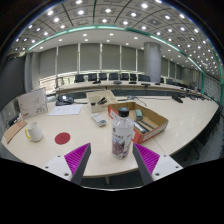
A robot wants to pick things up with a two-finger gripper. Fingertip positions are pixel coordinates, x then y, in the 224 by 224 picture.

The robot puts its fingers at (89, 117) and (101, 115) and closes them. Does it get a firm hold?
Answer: No

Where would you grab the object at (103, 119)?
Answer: [[90, 121], [102, 116]]

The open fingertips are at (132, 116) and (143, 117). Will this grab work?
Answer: Yes

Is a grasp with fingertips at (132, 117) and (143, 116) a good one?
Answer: Yes

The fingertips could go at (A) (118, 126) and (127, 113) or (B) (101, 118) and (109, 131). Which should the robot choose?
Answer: A

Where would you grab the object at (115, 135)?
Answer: [[109, 123], [135, 116]]

